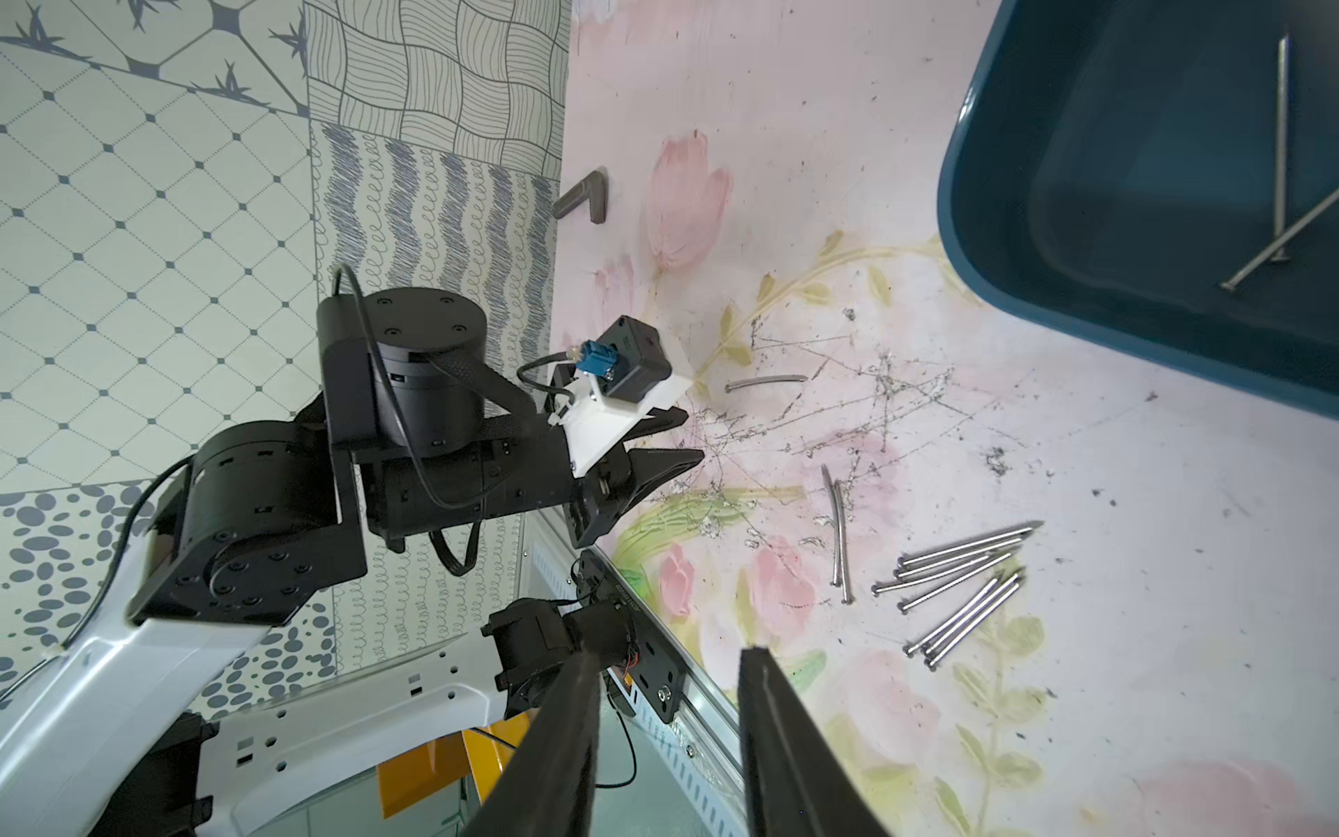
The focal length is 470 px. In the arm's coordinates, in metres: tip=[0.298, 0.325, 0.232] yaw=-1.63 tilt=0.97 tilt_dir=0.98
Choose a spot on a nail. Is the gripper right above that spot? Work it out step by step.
Nail: pixel (913, 646)
Going straight down, the gripper lands at: (1015, 512)
Error right in the picture ≈ -0.048 m
Error up in the picture ≈ -0.084 m
Picture right, in the arm's axes = (cos(yaw), sin(yaw)) = (cos(-1.63), sin(-1.63)) = (-0.059, -0.998)
Picture up, in the arm's axes = (-sin(yaw), cos(yaw)) = (0.998, -0.059)
Move = error right × picture right + error up × picture up = -0.048 × (-0.059, -0.998) + (-0.084) × (0.998, -0.059) = (-0.081, 0.053) m
Target = tip + move = (0.298, 0.325) + (-0.081, 0.053) = (0.217, 0.378) m
Distance to move = √((-0.081)² + 0.053²) = 0.097 m
Lined up (within 0.02 m)? 0.097 ≥ 0.02, so no
